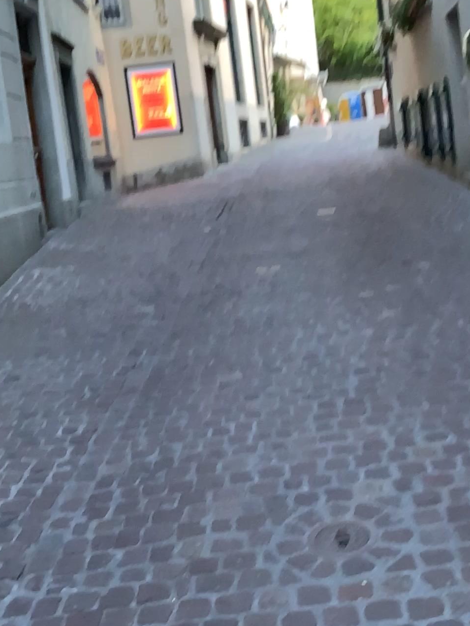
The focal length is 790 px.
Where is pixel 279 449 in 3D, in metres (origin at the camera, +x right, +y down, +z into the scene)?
(0.16, 0.49, 2.90)

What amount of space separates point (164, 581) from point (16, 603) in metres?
0.43

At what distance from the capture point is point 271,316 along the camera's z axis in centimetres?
448

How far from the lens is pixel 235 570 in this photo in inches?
88.5

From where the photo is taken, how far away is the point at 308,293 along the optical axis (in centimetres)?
476

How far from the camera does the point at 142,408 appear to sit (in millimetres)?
3503

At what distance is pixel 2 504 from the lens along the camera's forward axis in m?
2.84

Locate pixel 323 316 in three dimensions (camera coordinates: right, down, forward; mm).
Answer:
(480, 16, 4305)

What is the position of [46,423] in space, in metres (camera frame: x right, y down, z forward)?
(-0.83, 0.48, 3.49)

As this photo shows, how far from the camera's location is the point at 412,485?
2500 mm

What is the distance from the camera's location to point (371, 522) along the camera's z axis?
2351 millimetres

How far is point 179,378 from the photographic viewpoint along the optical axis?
149 inches

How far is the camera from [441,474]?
253 cm
